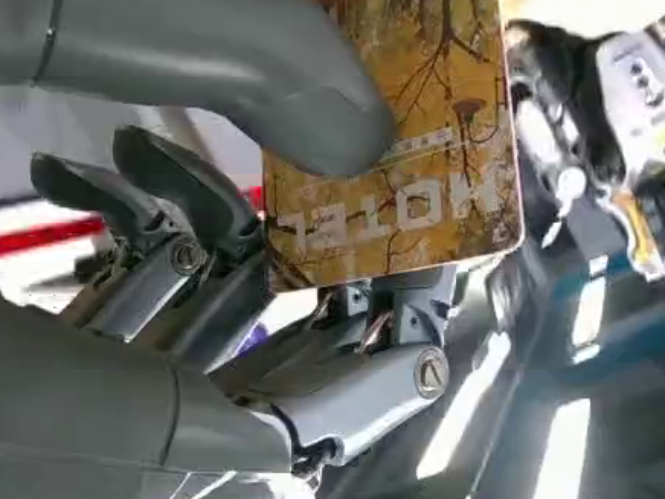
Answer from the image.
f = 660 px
> Camera-to-spot at (546, 148) range?
Roughly 1.85 m
> Camera-to-spot at (658, 93) range?
Roughly 1.77 m
> Camera-to-spot at (613, 179) range?
Roughly 1.85 m
> Camera-to-spot at (664, 107) range?
Roughly 1.76 m
> Camera-to-spot at (581, 164) range?
Roughly 1.86 m
> Camera-to-spot at (603, 98) range?
Roughly 1.79 m
